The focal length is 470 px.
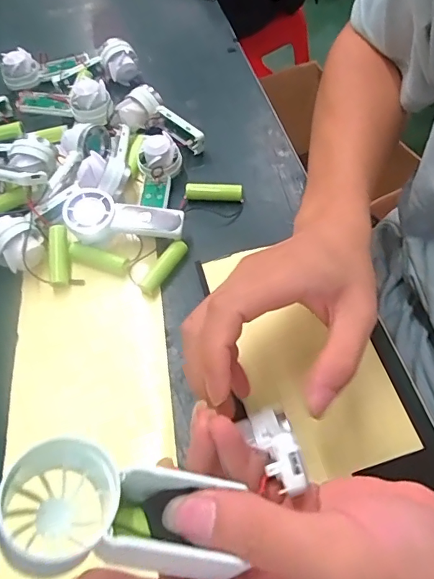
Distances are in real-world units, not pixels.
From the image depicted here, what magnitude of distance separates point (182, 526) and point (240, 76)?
0.451 meters

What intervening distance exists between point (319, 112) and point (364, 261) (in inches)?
6.48

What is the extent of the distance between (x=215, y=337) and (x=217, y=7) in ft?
1.715

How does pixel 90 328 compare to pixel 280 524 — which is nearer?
pixel 280 524

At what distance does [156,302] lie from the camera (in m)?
0.375

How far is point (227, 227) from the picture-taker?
40.0cm

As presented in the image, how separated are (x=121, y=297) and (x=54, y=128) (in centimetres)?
19.5

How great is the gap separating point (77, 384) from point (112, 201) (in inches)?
5.65

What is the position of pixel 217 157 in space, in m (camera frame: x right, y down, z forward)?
(0.001, -0.129, 0.439)

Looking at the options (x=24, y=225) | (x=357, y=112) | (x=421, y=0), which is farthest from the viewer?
(x=24, y=225)

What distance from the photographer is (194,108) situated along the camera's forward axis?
18.44 inches

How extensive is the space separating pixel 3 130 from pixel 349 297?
14.71 inches

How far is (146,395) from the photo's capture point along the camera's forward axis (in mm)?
347

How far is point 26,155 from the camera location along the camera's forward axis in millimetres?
405

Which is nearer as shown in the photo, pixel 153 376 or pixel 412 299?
pixel 153 376

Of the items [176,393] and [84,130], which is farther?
[84,130]

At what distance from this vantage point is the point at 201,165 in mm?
435

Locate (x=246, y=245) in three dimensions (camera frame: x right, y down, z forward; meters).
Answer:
(0.025, -0.039, 0.389)

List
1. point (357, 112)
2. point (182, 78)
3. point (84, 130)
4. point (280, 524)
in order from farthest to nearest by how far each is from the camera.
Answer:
point (182, 78) → point (84, 130) → point (357, 112) → point (280, 524)

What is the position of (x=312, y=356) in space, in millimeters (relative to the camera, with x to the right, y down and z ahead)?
(68, 46, 334)

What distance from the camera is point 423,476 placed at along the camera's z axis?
299 millimetres

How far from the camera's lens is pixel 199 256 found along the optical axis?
0.387 m

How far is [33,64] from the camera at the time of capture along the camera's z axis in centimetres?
48.9
